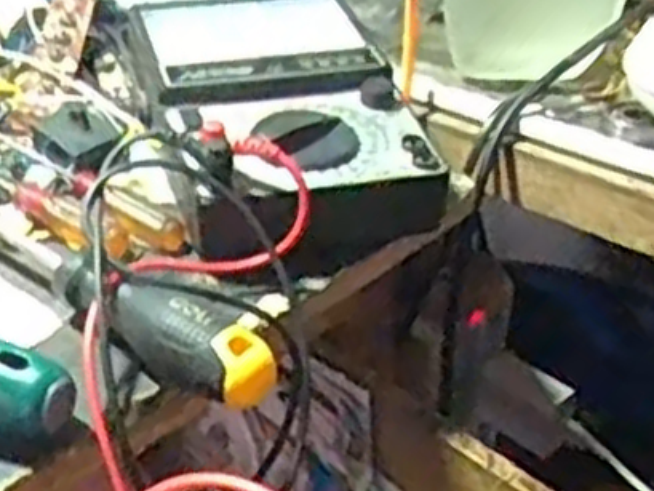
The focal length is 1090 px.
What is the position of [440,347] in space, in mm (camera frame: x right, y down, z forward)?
(61, 56, 600)

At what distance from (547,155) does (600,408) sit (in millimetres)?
398

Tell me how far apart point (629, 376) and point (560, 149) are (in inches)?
14.73

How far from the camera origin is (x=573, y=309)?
84.4cm

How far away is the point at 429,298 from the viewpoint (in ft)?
1.939

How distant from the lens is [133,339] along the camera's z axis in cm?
38.7

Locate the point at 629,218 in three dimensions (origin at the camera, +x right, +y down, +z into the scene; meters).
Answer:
(0.139, -0.013, 0.511)

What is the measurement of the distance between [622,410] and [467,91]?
401mm

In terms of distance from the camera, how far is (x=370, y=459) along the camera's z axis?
1.692 feet

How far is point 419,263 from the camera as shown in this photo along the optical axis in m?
0.581

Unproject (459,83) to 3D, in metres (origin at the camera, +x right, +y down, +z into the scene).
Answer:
(0.069, -0.085, 0.575)

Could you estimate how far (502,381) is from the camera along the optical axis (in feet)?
2.062

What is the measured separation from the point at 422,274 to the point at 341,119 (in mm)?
135

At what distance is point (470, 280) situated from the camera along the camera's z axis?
60.2 cm

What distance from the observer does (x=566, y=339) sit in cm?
86.4

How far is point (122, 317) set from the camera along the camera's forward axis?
39.1 centimetres
